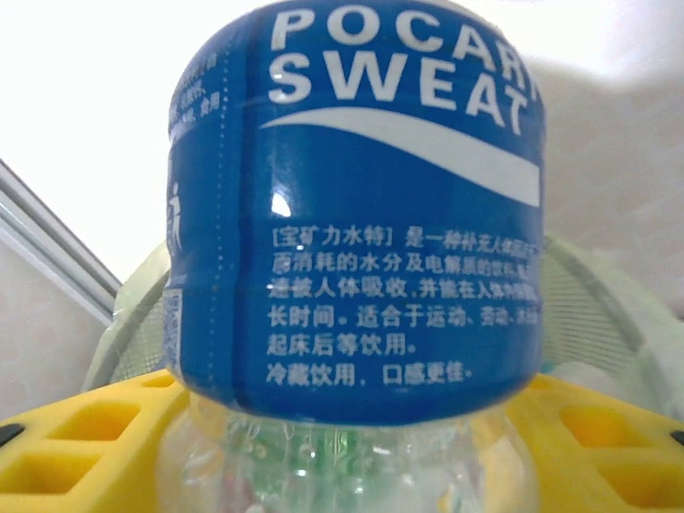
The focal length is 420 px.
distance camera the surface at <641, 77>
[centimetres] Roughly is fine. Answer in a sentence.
The distance between the lens and the surface at <641, 77> is 26 centimeters.

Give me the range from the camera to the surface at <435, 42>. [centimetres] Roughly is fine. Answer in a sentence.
Measured from the camera, the surface at <435, 42> is 6 centimeters away.

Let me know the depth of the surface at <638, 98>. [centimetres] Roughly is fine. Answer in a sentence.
Seen from the camera, the surface at <638, 98> lies at a depth of 27 centimeters.

